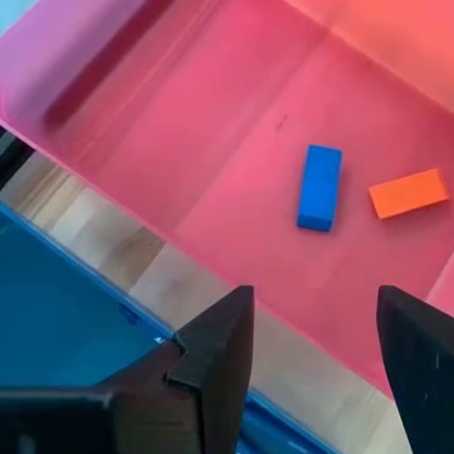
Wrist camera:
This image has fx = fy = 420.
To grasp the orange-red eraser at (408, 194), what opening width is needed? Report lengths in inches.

0.8 inches

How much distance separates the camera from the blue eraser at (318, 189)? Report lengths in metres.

0.241 metres

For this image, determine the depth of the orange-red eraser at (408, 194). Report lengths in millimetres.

246 millimetres

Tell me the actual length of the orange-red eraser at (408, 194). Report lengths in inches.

1.8 inches

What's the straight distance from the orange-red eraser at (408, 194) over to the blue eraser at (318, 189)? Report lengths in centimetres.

5.4 centimetres

